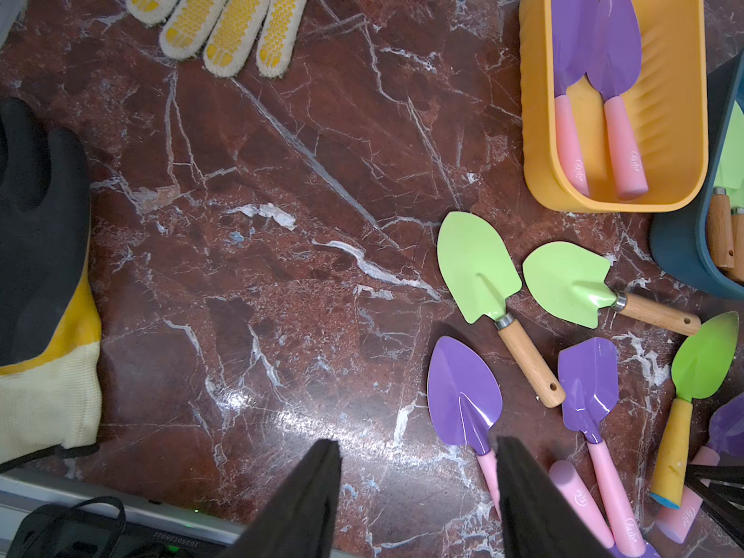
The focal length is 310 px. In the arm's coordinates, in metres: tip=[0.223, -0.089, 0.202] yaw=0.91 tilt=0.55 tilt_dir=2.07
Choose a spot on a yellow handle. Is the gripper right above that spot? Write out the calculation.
Yellow handle: at (667, 481)
Going straight down, the gripper lands at: (367, 343)
Gap right in the picture ≈ 0.294 m
Gap up in the picture ≈ -0.137 m
Picture right, in the arm's axes = (cos(yaw), sin(yaw)) = (cos(0.91), sin(0.91)) = (0.614, 0.790)
Picture up, in the arm's axes = (-sin(yaw), cos(yaw)) = (-0.790, 0.614)
Move = gap right × picture right + gap up × picture up = 0.294 × (0.614, 0.790) + (-0.137) × (-0.790, 0.614) = (0.289, 0.148) m
New position = tip + move = (0.223, -0.089) + (0.289, 0.148) = (0.512, 0.059) m
Distance to move = √(0.289² + 0.148²) = 0.325 m
Lined up (within 0.02 m)? 0.325 ≥ 0.02, so no
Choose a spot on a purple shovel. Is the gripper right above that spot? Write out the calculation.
Purple shovel: at (463, 388)
Going straight down, the gripper lands at: (367, 343)
Gap right in the picture ≈ 0.089 m
Gap up in the picture ≈ -0.042 m
Picture right, in the arm's axes = (cos(yaw), sin(yaw)) = (cos(0.91), sin(0.91)) = (0.614, 0.790)
Picture up, in the arm's axes = (-sin(yaw), cos(yaw)) = (-0.790, 0.614)
Move = gap right × picture right + gap up × picture up = 0.089 × (0.614, 0.790) + (-0.042) × (-0.790, 0.614) = (0.088, 0.045) m
New position = tip + move = (0.223, -0.089) + (0.088, 0.045) = (0.311, -0.044) m
Distance to move = √(0.088² + 0.045²) = 0.099 m
Lined up (within 0.02 m)? 0.099 ≥ 0.02, so no
